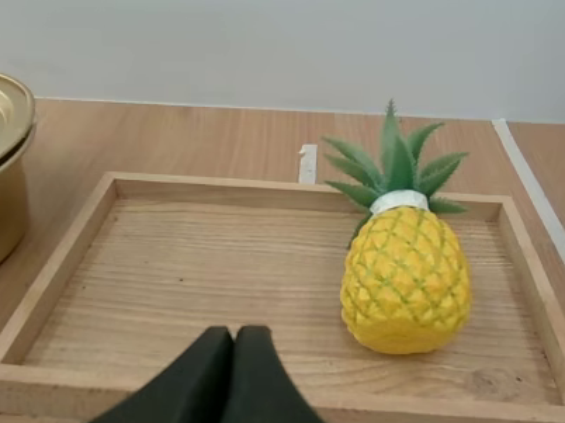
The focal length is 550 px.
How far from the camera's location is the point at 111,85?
486 mm

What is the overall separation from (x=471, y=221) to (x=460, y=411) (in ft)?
0.498

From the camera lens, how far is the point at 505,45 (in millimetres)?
432

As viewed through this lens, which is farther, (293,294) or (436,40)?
(436,40)

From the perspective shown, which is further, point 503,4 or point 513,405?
point 503,4

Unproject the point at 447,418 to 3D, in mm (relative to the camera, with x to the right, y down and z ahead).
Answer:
(67, 84, 220)

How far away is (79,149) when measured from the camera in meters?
0.429

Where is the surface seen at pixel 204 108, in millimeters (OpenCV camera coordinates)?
(-69, -91, 486)

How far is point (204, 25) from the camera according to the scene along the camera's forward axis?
445 millimetres

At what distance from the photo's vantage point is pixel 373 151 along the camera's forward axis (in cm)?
42.9

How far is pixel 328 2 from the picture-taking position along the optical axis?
0.423m

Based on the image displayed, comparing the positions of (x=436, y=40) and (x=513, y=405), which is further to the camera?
(x=436, y=40)

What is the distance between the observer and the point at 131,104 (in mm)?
493

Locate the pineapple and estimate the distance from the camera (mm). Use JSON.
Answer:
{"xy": [406, 283], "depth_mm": 226}

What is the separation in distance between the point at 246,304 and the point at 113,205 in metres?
0.122

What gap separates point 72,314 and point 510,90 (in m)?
0.381

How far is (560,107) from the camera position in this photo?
46.1 centimetres

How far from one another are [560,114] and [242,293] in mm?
338

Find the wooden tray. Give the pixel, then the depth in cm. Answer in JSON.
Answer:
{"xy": [184, 283], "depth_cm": 29.9}
